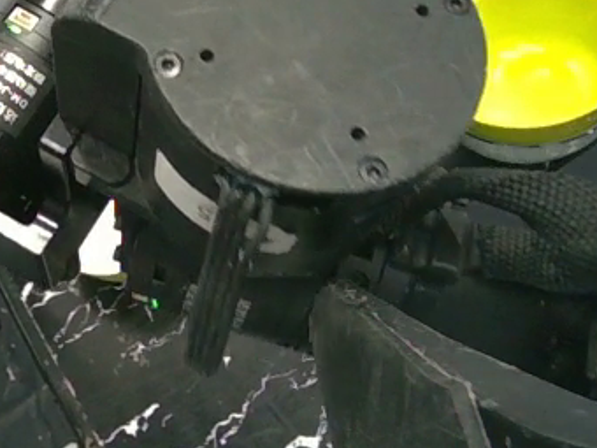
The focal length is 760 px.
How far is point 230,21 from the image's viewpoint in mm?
123

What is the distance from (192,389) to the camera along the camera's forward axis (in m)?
0.483

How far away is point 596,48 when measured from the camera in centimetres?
49.5

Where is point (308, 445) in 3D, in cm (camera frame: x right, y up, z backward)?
(0.3, -12.8, -45.4)

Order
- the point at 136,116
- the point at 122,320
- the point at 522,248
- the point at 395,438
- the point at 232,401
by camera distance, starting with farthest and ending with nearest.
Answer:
the point at 122,320 > the point at 232,401 > the point at 522,248 > the point at 136,116 > the point at 395,438

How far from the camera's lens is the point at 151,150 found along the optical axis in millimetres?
138

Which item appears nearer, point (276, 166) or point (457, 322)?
point (276, 166)

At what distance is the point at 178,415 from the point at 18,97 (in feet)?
1.102

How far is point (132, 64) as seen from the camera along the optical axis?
0.406 feet

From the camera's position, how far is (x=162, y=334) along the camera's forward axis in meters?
0.507

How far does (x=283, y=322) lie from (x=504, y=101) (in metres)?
0.361

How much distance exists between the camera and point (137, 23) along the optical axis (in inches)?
4.66

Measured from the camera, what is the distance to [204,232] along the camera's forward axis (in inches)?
5.84

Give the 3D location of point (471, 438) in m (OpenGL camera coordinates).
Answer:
(0.018, -0.023, -0.087)

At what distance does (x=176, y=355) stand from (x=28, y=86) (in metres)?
0.341

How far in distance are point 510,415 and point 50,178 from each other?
0.423 ft

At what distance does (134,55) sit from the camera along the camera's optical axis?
4.76 inches

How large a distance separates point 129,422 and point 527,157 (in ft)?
0.952

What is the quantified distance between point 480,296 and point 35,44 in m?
0.123

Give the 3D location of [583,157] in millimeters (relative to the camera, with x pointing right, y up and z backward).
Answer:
(158, 39, -476)

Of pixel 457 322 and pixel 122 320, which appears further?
pixel 122 320

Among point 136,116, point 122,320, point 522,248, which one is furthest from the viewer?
point 122,320

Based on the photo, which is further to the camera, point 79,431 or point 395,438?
point 79,431
